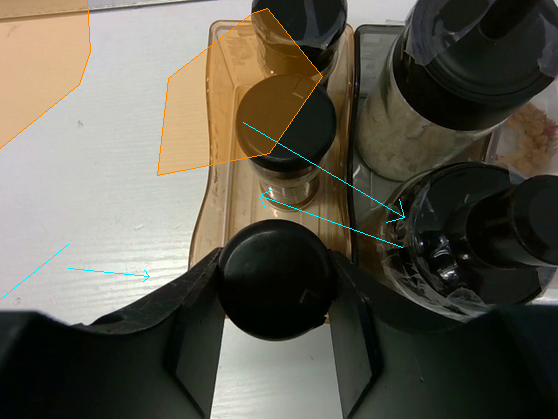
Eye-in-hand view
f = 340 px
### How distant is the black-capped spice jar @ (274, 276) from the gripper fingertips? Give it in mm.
30 millimeters

